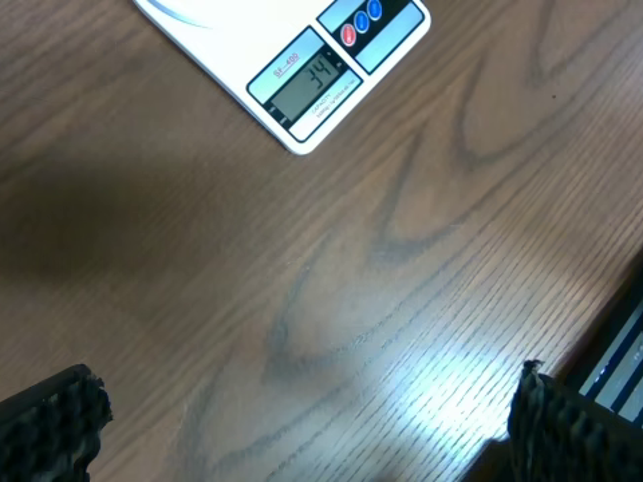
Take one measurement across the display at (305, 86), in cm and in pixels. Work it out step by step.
Physical size ≈ 4.9 cm
Endpoints: (281, 111), (329, 63)
Size in the image = √((329 − 281)² + (111 − 63)²) = 68 px
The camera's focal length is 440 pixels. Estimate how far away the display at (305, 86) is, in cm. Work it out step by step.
Distance from the camera = focal length × physical size / size in the image = 440 × 4.9 / 68 = 31.7 cm
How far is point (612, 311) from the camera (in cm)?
33.5
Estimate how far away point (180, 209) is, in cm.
30.3
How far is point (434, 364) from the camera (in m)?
0.313
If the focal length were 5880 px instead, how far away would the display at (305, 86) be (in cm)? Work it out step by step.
Distance from the camera = focal length × physical size / size in the image = 5880 × 4.9 / 68 = 423.7 cm
